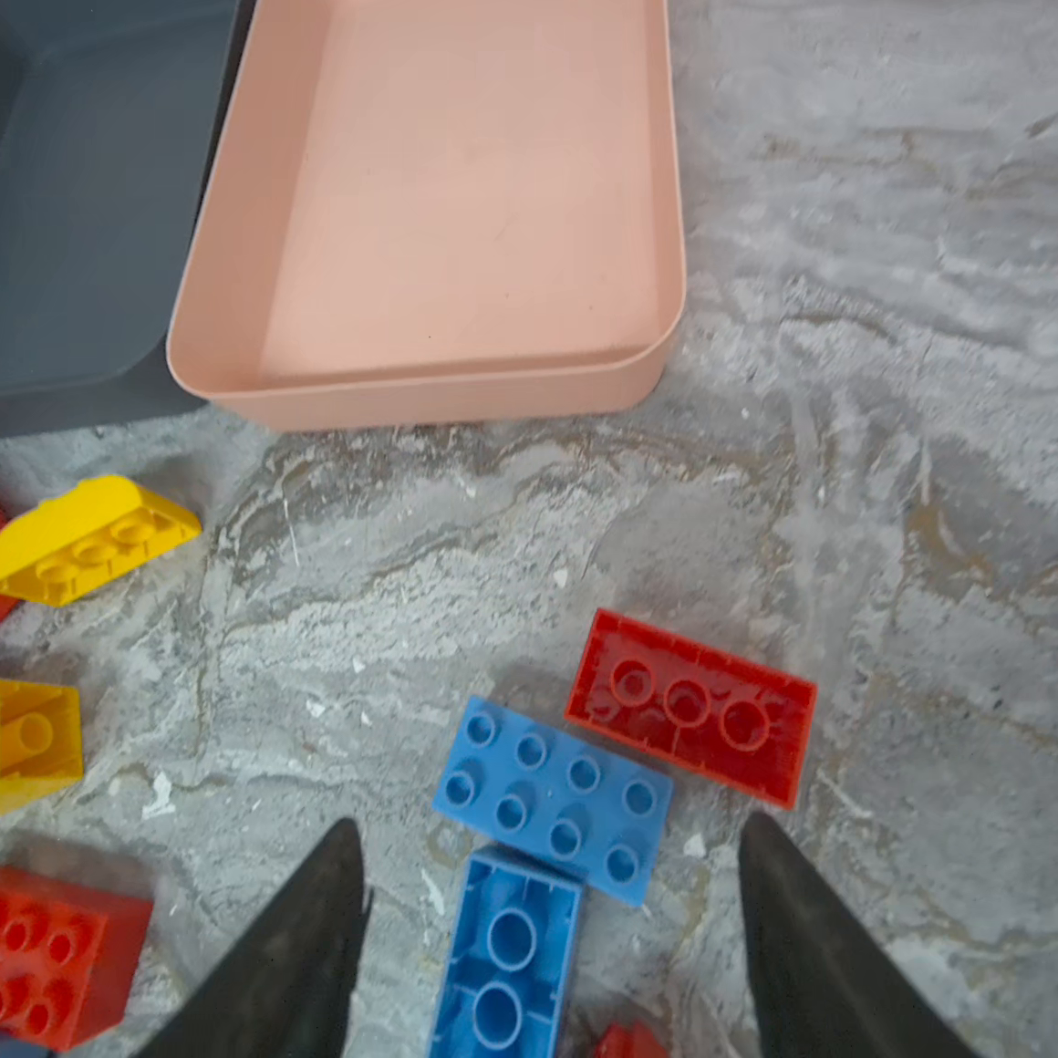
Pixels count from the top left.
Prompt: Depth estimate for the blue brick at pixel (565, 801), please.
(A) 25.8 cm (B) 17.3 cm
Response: B

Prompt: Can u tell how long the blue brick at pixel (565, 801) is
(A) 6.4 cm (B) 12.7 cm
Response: A

